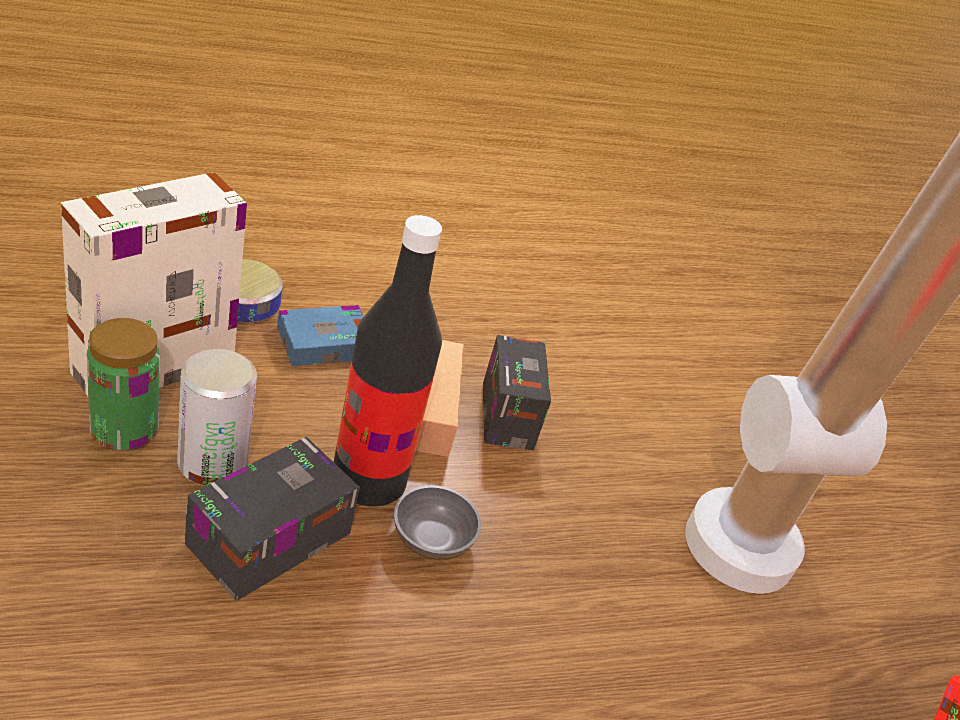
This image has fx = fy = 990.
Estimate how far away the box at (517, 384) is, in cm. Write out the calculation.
Physical size ≈ 12.0 cm
Endpoints: (508, 446), (524, 339)
Apparent size = √((524 − 508)² + (446 − 339)²) = 108 px
Distance from the camera = focal length × physical size ÷ apparent size = 990 × 12.0 ÷ 108 = 110.0 cm
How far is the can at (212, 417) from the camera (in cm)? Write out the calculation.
Physical size ≈ 6.4 cm
Endpoints: (179, 416), (252, 419)
Apparent size = √((252 − 179)² + (419 − 416)²) = 73 px
Distance from the camera = focal length × physical size ÷ apparent size = 990 × 6.4 ÷ 73 = 86.8 cm
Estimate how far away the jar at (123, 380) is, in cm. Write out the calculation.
Physical size ≈ 12.7 cm
Endpoints: (123, 318), (123, 449)
Apparent size = 449 − 318 = 131 px
Distance from the camera = focal length × physical size ÷ apparent size = 990 × 12.7 ÷ 131 = 96.0 cm
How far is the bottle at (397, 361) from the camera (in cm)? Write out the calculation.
Physical size ≈ 7.3 cm
Endpoints: (353, 352), (435, 369)
Apparent size = √((435 − 353)² + (369 − 352)²) = 84 px
Distance from the camera = focal length × physical size ÷ apparent size = 990 × 7.3 ÷ 84 = 86.0 cm
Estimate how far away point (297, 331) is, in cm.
109.9
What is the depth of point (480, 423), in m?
1.09
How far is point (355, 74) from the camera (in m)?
1.70
